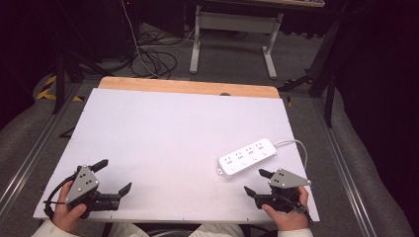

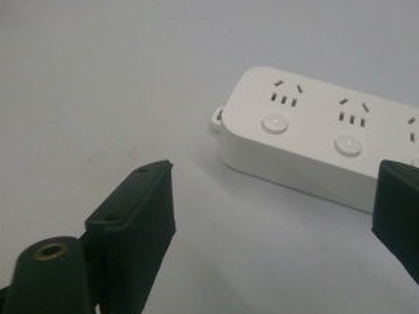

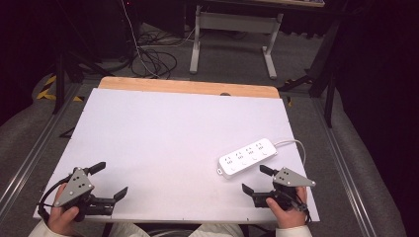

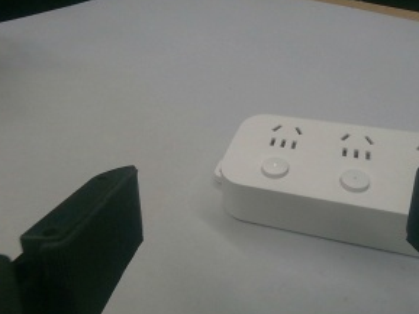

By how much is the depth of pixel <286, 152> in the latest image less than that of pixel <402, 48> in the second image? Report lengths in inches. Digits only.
4.1
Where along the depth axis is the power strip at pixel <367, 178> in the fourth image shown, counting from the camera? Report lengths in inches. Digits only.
6.0
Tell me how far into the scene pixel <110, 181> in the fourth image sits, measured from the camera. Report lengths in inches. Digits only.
3.3
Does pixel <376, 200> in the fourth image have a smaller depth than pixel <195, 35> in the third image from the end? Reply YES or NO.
YES
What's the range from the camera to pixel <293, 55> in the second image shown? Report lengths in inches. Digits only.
10.6
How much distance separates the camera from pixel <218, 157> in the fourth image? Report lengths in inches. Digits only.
9.0
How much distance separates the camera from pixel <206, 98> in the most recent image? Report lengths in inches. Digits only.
11.4
